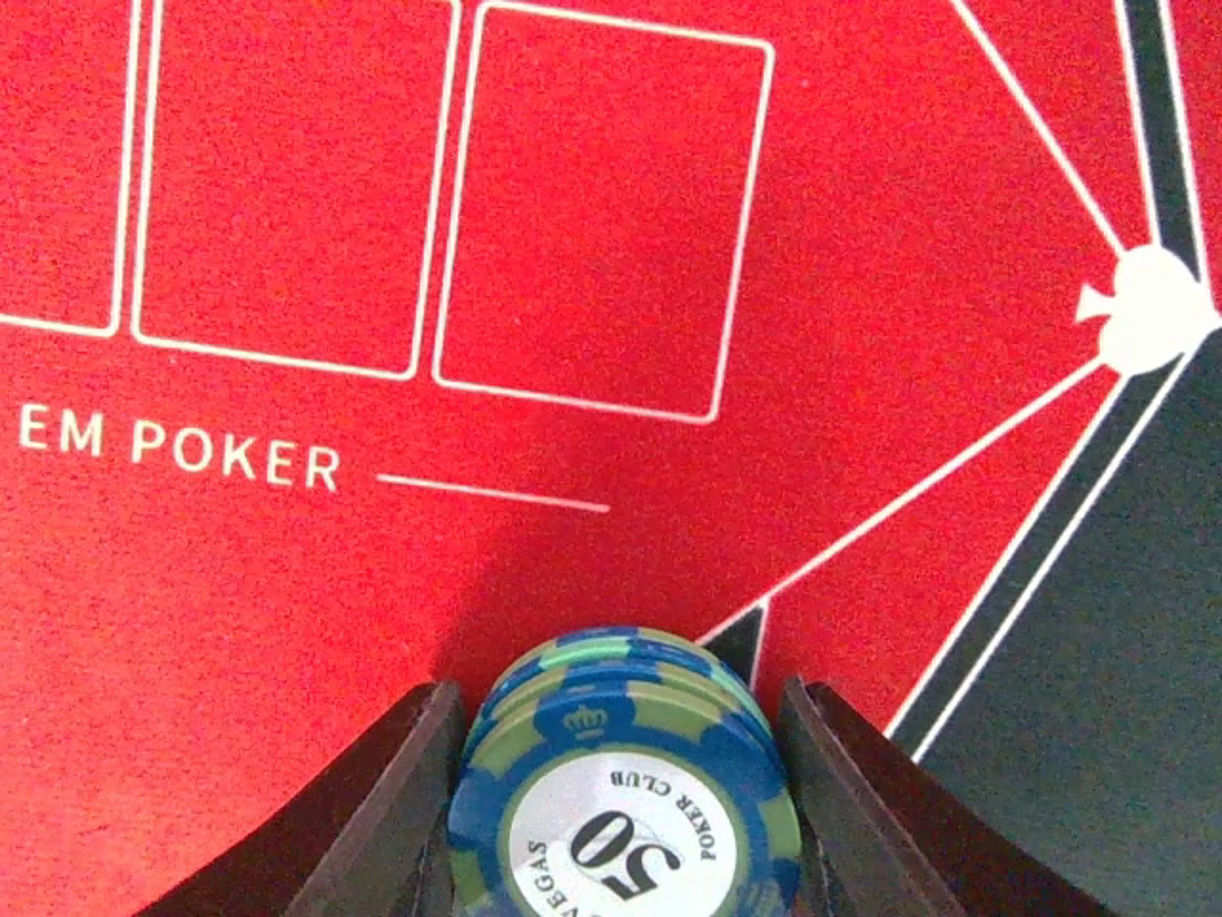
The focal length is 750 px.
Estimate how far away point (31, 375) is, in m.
0.091
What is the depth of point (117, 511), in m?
0.093
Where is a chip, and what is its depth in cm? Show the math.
Location: (617, 797)
Opposite edges: (453, 797), (789, 797)
Size in pixels = 789 - 453 = 336 px
True size ≈ 3.7 cm
Depth = focal length * true size / size in pixels = 750 * 3.7 / 336 = 8.3 cm
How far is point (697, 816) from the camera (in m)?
0.081
